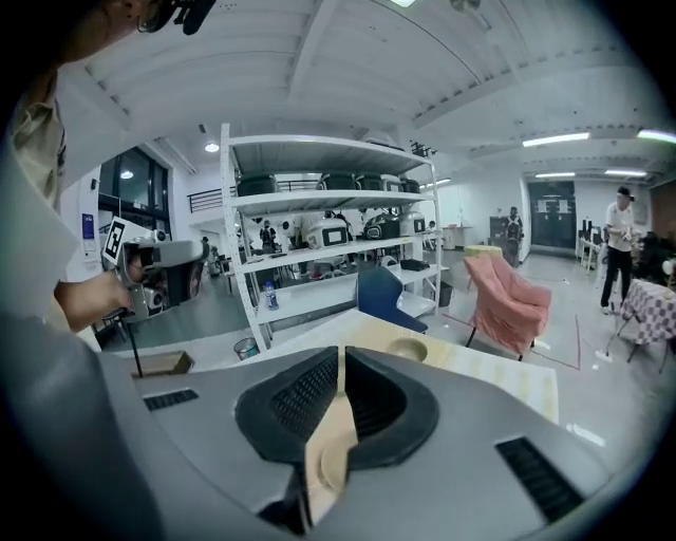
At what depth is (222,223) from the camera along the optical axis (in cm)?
580.5

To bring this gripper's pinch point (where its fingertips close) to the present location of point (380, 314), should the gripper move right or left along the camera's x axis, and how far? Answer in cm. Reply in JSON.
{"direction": "right", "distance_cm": 34.1}

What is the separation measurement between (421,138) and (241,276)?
10.889 feet

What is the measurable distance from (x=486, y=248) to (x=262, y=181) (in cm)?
310.0

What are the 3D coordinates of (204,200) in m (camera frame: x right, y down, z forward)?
(-5.732, -2.858, 5.141)

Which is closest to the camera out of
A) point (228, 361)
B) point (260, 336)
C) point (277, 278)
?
point (260, 336)

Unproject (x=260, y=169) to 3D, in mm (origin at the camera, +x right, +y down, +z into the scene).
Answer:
(-746, -912, 1237)

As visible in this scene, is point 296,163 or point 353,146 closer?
point 353,146

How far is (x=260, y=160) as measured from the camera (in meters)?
1.06

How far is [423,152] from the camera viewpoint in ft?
12.64

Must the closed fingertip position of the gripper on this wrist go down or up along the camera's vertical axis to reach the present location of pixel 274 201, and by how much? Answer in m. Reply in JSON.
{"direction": "up", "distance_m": 0.486}

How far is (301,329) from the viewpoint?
173.6cm

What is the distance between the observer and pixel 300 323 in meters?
1.82

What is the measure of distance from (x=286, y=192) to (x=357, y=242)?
2.493 feet

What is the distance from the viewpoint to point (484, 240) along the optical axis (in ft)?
11.87

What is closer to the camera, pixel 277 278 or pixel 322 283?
pixel 322 283

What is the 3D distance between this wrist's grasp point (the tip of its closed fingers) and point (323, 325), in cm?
59.5

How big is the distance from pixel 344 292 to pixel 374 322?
0.74m

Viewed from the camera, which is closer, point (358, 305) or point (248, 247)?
point (358, 305)

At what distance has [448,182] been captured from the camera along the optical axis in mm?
4248

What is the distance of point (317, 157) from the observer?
4.058 feet

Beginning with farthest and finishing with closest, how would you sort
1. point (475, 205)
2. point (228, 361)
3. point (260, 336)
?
point (475, 205), point (228, 361), point (260, 336)

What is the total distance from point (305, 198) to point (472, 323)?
164.3 centimetres

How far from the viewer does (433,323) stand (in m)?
1.70

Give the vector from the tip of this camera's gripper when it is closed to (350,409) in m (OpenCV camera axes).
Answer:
(0.027, 0.268, 0.185)

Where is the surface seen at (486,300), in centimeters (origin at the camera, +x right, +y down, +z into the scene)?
(107.5, 23.9, 92.5)

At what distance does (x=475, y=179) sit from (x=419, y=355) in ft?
17.94
